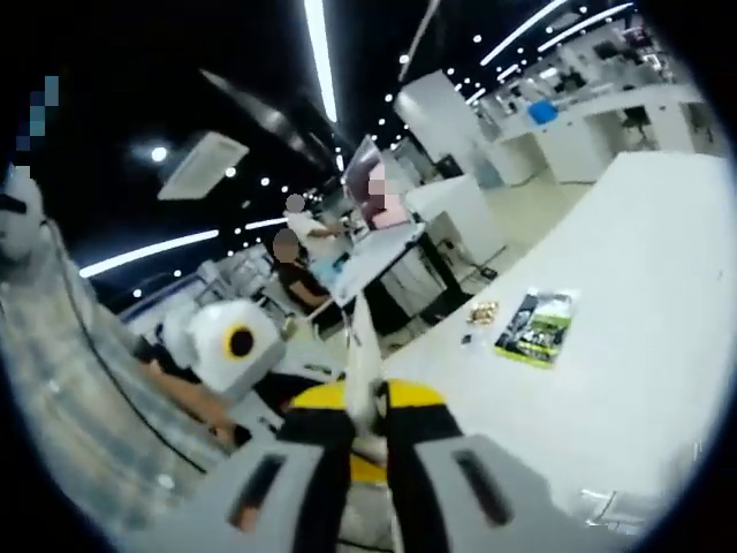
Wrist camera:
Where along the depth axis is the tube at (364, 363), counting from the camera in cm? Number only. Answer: 11.1
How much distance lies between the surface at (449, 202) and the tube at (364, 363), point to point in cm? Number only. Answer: 188.6
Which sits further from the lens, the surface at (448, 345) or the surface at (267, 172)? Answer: surface at (267, 172)
